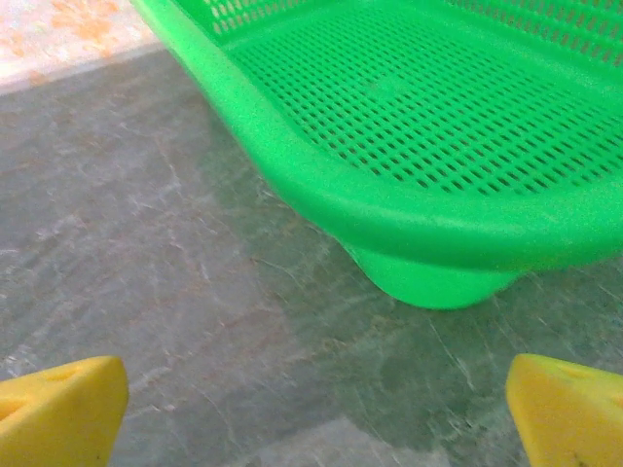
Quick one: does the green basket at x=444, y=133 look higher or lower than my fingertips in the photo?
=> higher
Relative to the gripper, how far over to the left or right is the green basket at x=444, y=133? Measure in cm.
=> right: 7.6 cm
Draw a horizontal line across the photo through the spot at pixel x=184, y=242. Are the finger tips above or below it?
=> below
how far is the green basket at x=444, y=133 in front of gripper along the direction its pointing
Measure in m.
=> 0.159 m
